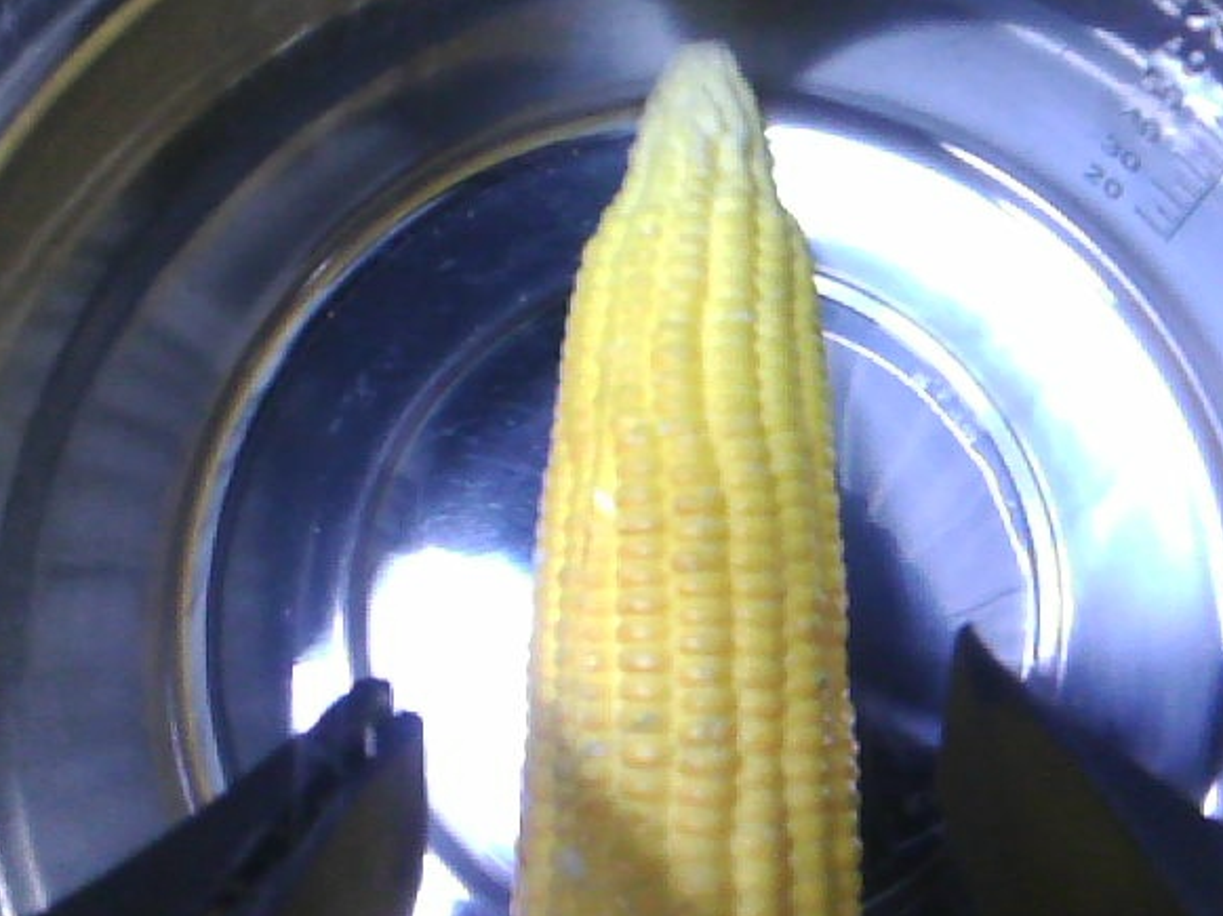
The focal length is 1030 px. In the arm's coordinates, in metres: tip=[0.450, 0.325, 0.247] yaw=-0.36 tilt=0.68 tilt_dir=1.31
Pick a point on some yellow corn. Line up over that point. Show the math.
Yellow corn: pixel (693, 615)
Going straight down, the gripper lands at: (694, 754)
Error right in the picture ≈ 0.001 m
Error up in the picture ≈ 0.018 m
Picture right, in the arm's axes = (cos(yaw), sin(yaw)) = (cos(-0.36), sin(-0.36)) = (0.936, -0.352)
Picture up, in the arm's axes = (-sin(yaw), cos(yaw)) = (0.352, 0.936)
Move = error right × picture right + error up × picture up = 0.001 × (0.936, -0.352) + 0.018 × (0.352, 0.936) = (0.007, 0.016) m
New position = tip + move = (0.450, 0.325) + (0.007, 0.016) = (0.457, 0.341) m
Length of the move = √(0.007² + 0.016²) = 0.017 m
Lined up before moving (within 0.02 m)? 0.017 < 0.02, so yes
